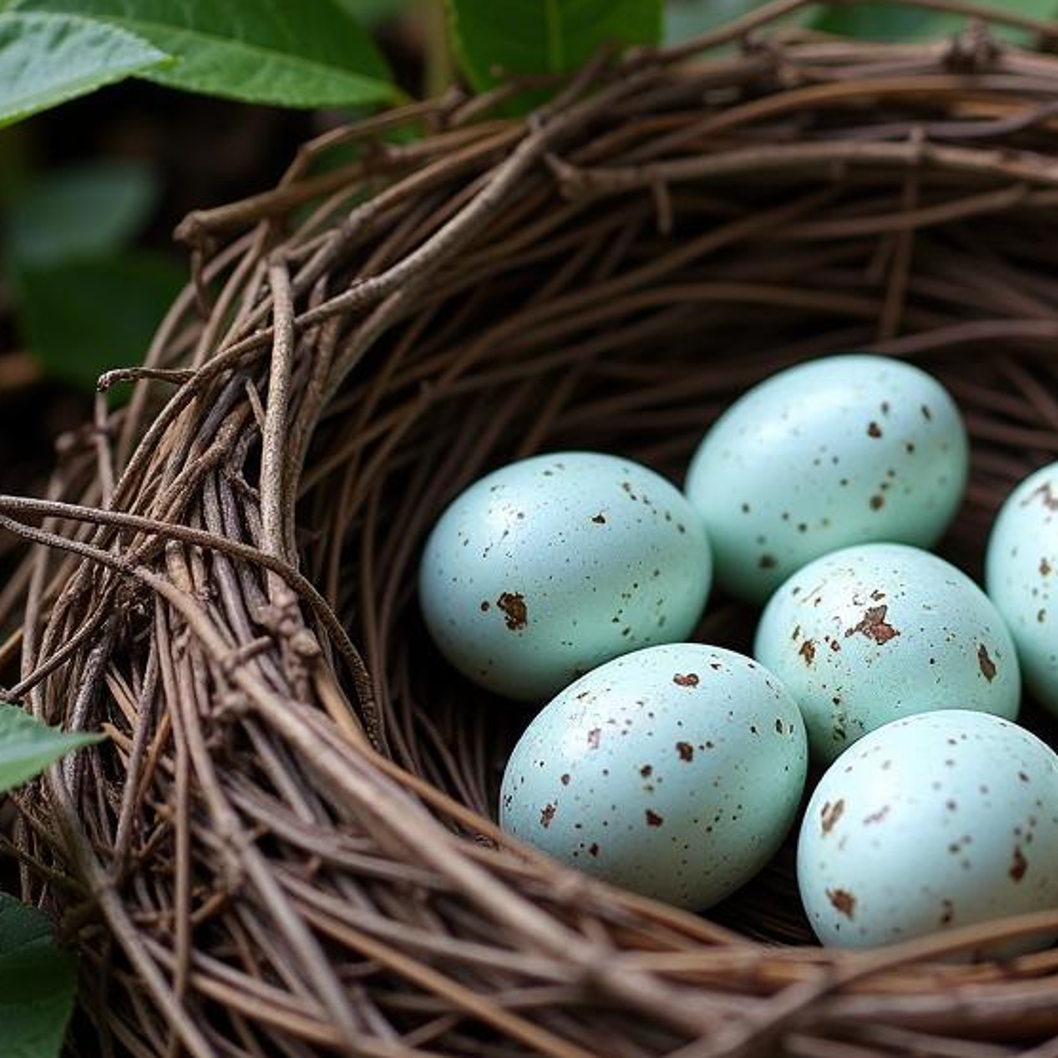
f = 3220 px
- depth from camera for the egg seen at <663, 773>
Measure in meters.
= 0.292
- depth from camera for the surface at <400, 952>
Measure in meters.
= 0.262
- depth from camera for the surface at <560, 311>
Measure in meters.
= 0.332
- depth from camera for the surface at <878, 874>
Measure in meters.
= 0.281
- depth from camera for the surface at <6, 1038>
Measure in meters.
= 0.274
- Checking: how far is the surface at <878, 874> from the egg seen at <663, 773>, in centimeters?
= 2.4
